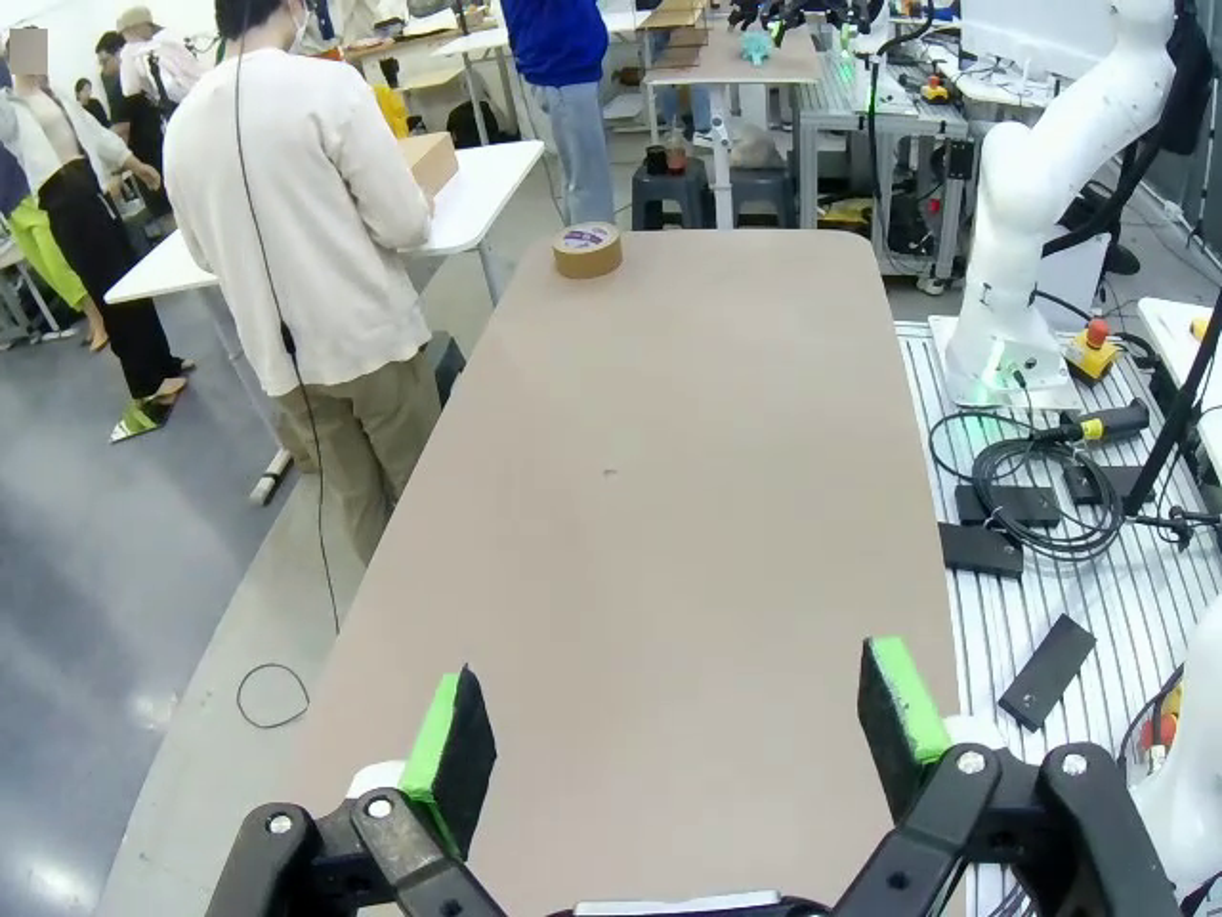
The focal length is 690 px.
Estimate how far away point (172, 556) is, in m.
2.044
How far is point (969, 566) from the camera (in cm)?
77.0
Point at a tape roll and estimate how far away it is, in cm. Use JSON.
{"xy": [587, 249], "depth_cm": 105.3}
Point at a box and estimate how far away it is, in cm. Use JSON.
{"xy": [430, 153], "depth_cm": 138.0}
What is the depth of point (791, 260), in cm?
104.2
